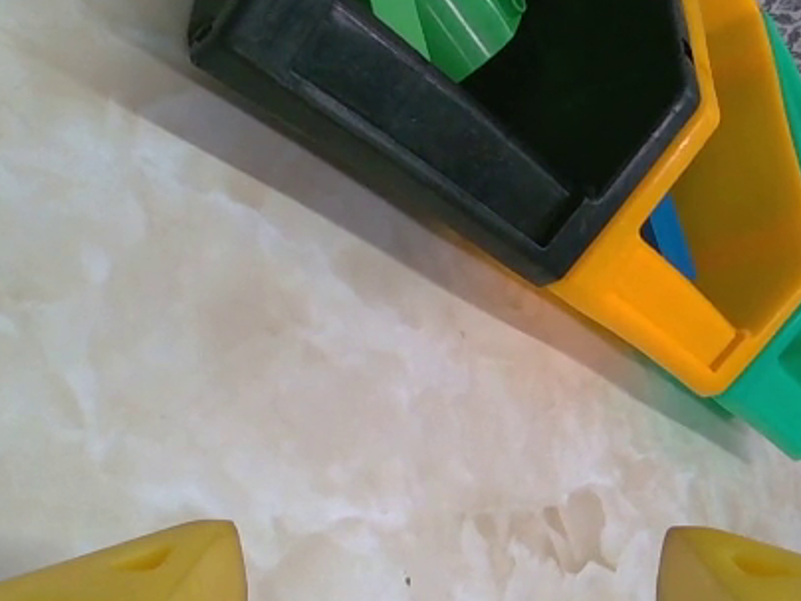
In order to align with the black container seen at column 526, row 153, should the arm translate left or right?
right
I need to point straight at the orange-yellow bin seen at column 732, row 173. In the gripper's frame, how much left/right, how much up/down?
4.7 in right / 1.3 in down
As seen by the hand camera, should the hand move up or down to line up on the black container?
up
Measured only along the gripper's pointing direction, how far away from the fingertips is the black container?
4.8 in
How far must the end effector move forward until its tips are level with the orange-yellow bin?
9.7 in
